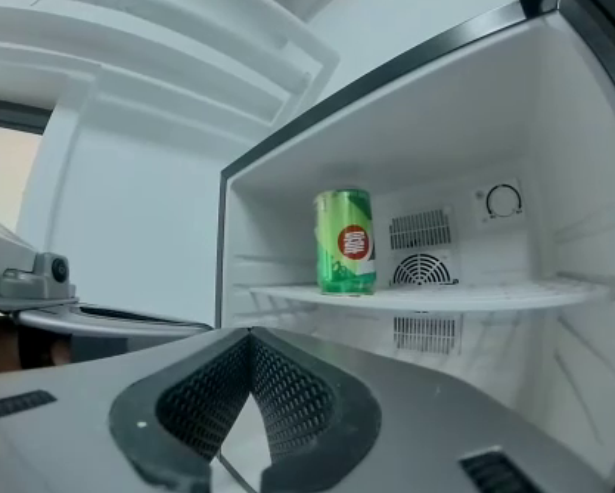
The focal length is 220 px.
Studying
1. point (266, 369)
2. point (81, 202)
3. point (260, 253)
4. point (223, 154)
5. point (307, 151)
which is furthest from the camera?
point (223, 154)

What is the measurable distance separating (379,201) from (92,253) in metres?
0.856

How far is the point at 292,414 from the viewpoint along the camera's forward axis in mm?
81

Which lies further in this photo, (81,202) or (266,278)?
(81,202)

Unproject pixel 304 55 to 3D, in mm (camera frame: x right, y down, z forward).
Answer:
(37, -1019, 965)

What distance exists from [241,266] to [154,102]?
3.130ft

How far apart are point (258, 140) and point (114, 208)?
80.2cm

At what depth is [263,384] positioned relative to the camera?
0.096 m

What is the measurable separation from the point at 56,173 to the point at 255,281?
0.771m

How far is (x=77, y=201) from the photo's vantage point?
494 millimetres

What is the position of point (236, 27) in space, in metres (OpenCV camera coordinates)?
(-0.245, -0.918, 0.643)

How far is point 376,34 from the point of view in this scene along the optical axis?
67.6 centimetres

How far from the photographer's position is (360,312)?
38.4 centimetres

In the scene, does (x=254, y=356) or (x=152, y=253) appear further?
(x=152, y=253)

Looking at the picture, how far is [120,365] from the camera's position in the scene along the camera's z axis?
0.058 m

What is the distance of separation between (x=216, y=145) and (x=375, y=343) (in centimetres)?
99.4

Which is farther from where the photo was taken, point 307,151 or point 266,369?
point 307,151

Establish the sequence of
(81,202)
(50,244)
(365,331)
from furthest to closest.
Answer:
(81,202) → (50,244) → (365,331)

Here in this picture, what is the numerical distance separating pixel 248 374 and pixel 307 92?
1.179m

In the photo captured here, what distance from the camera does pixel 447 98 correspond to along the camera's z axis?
14.4 centimetres

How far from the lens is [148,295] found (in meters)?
0.667

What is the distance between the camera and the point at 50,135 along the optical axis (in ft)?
1.234

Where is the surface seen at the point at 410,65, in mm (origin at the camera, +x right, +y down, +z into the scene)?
(82, -125, 130)
